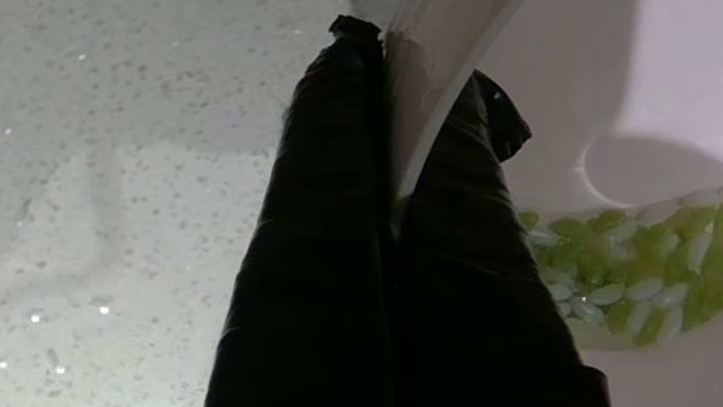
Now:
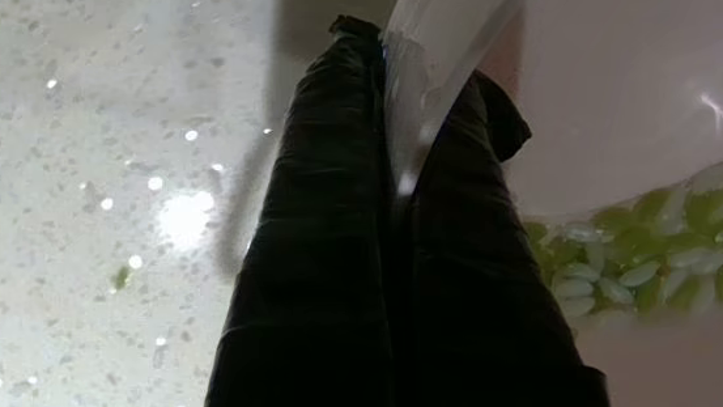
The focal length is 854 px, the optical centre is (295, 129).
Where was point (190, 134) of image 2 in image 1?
[28, 324]
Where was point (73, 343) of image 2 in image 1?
out of view
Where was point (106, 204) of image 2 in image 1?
out of view
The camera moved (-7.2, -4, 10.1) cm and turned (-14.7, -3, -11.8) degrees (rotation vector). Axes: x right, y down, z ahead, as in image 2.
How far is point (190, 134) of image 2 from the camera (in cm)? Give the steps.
Match in image 1: (28, 324)
Lens distortion: small
Corrected for the turn = (28, 324) rotated by (14.7, 3, 11.8) degrees = (69, 50)
Disparity in x = 69 - 190 = -121 px
Pixels from centre = 69 - 295 = -226 px
Depth = (focal length * move right - pixels from centre * move ahead) / disparity = (854 * (-7.2) - (-226) * 10.1) / (-121) = (-6148.8 - (-2282.6)) / (-121) = -3866.2 / (-121) = 32.0 cm
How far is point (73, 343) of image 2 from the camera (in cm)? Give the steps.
Match in image 1: out of view, so can't triangulate
Depth ~ 31.7 cm
